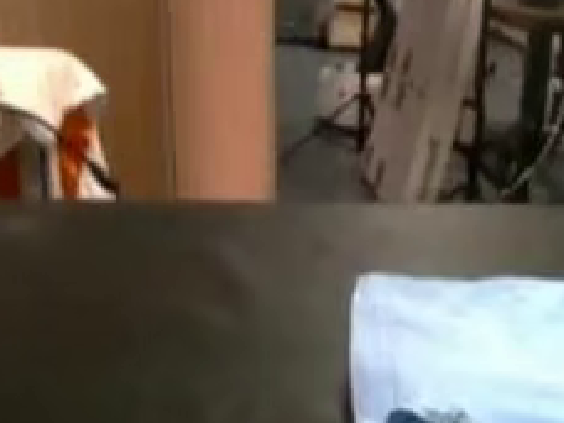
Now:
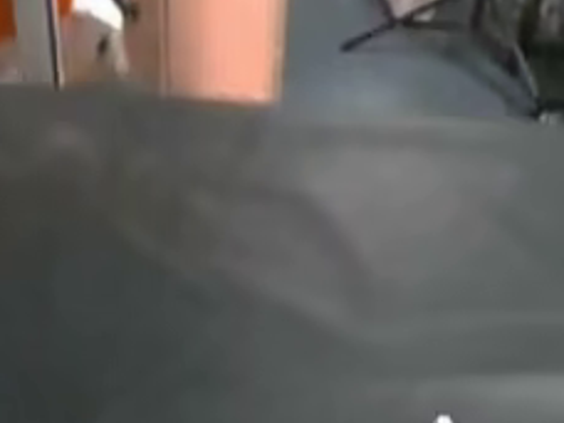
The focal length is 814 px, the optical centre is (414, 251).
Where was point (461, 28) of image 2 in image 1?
hidden
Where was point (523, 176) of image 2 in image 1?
[399, 233]
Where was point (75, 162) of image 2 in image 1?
[23, 238]
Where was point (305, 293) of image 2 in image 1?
[191, 304]
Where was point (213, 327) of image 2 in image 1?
[110, 325]
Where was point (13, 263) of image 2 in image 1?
out of view
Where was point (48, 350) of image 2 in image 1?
out of view
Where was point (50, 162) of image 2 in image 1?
[3, 238]
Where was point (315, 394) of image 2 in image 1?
[184, 360]
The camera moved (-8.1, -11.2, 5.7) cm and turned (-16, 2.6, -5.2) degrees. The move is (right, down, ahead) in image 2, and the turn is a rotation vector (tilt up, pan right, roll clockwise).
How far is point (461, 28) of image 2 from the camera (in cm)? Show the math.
In image 1: hidden, so can't triangulate
Depth ≈ 243.5 cm
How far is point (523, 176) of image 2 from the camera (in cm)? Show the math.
In image 1: (399, 233)
Lens distortion: small
With the camera's turn undone = (399, 233) rotated by (16, -2.6, 5.2) degrees = (373, -5)
Shift in y = -5 − 176 = -181 px
Pixels from centre = -5 − 251 = -256 px
Depth = (focal length × move down − pixels from centre × move ahead) ÷ shift = (814 × (-11.2) − (-256) × 5.7) ÷ (-181) = (-9116.8 − (-1459.2)) ÷ (-181) = -7657.6 ÷ (-181) = 42.3 cm
